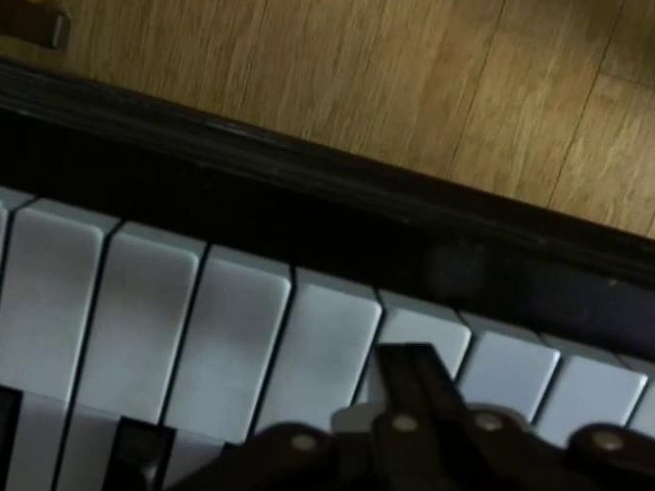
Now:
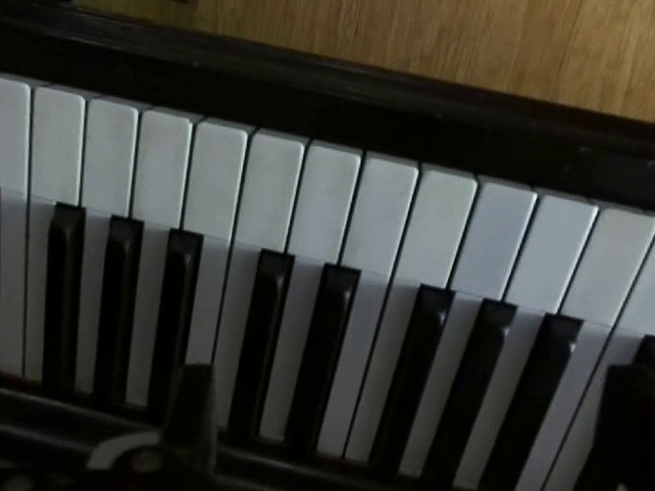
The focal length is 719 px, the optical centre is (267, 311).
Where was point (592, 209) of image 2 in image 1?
[638, 378]
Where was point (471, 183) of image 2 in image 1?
[461, 331]
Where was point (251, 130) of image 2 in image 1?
[111, 227]
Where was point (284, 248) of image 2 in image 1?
[160, 417]
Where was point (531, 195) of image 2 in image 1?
[551, 353]
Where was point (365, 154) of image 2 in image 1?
[295, 276]
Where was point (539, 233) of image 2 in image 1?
[559, 408]
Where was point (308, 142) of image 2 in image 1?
[205, 252]
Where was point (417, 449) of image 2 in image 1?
out of view
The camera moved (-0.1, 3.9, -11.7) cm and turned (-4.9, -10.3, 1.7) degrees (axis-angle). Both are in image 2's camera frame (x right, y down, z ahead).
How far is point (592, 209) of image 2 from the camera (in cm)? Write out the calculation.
In image 1: (638, 378)
Lens distortion: small
Without the rotation = (638, 378) rotated by (4.9, 10.3, -1.7) degrees = (820, 306)
Parallax in x = 820 − 592 = 228 px
Pixels from centre = 820 − 267 = 553 px
Depth = (focal length × move right − pixels from centre × move ahead) ÷ parallax = (719 × (-0.1) − 553 × (-11.7)) ÷ 228 = (-71.9 − (-6470.1)) ÷ 228 = 6398.2 ÷ 228 = 28.1 cm
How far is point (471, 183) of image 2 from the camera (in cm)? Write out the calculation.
In image 1: (461, 331)
Lens distortion: small
Without the rotation = (461, 331) rotated by (4.9, 10.3, -1.7) degrees = (609, 260)
Parallax in x = 609 − 471 = 138 px
Pixels from centre = 609 − 267 = 342 px
Depth = (focal length × move right − pixels from centre × move ahead) ÷ parallax = (719 × (-0.1) − 342 × (-11.7)) ÷ 138 = (-71.9 − (-4001.4)) ÷ 138 = 3929.5 ÷ 138 = 28.5 cm
